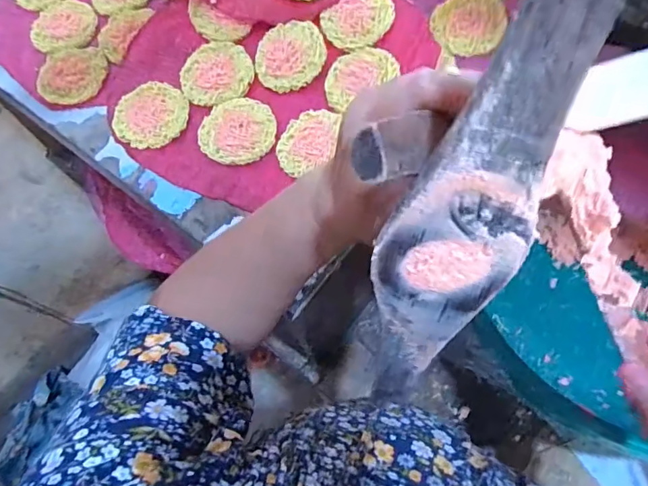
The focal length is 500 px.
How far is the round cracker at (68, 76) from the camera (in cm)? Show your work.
Edges: (37, 76), (107, 76)
Physical size ≈ 8.0 cm
Size in the image = 107 - 37 = 70 px
Distance = focal length × physical size / size in the image = 500 × 8.0 / 70 = 57.1 cm
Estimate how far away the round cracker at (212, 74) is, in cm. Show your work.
Edges: (179, 74), (254, 74)
Physical size ≈ 8.2 cm
Size in the image = 254 - 179 = 75 px
Distance = focal length × physical size / size in the image = 500 × 8.2 / 75 = 54.7 cm
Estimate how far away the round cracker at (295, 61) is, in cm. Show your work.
Edges: (254, 57), (326, 57)
Physical size ≈ 7.8 cm
Size in the image = 326 - 254 = 72 px
Distance = focal length × physical size / size in the image = 500 × 7.8 / 72 = 54.2 cm
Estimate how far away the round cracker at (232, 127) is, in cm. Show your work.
Edges: (197, 131), (277, 131)
Physical size ≈ 8.3 cm
Size in the image = 277 - 197 = 80 px
Distance = focal length × physical size / size in the image = 500 × 8.3 / 80 = 51.9 cm
